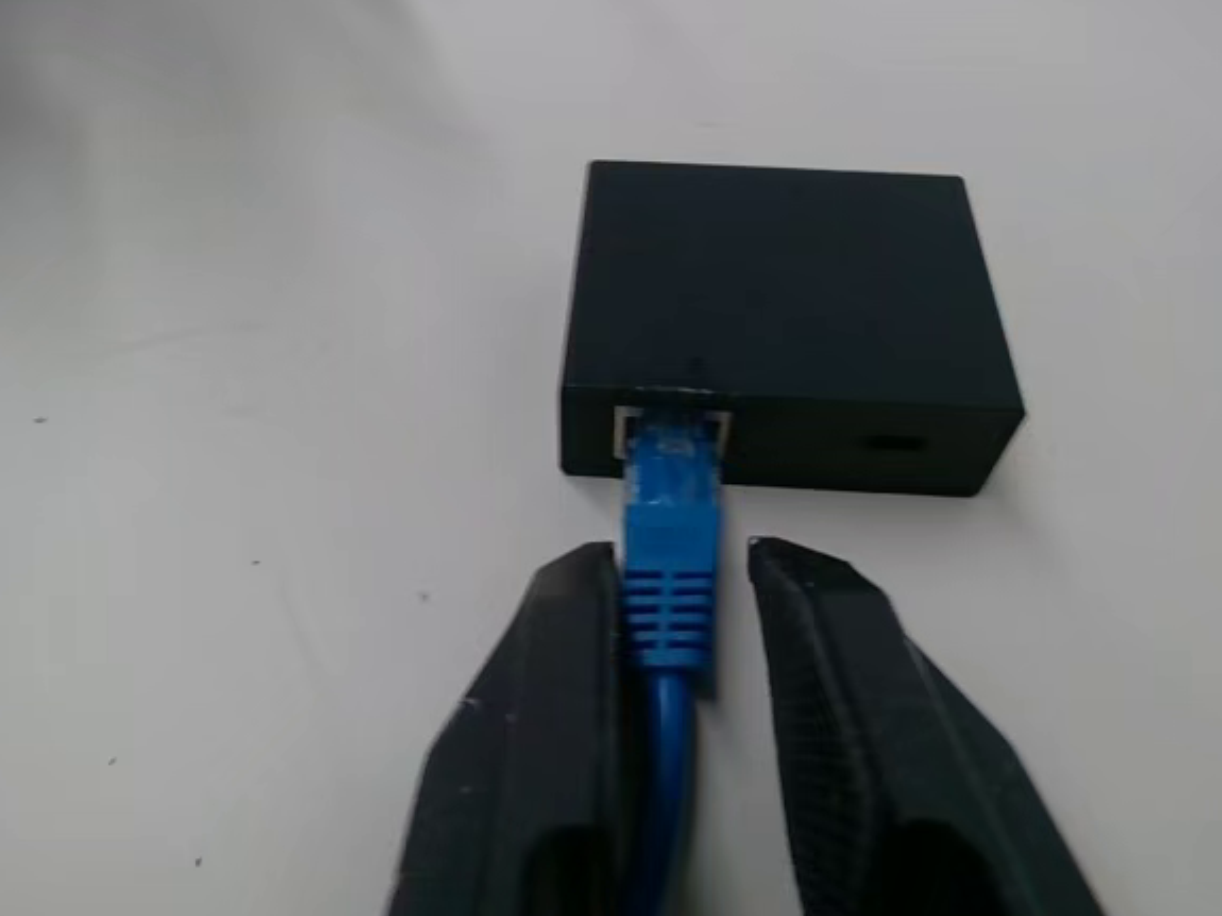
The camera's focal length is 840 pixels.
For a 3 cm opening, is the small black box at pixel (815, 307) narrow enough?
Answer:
No.
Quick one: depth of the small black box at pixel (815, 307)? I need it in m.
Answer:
Approximately 0.107 m.
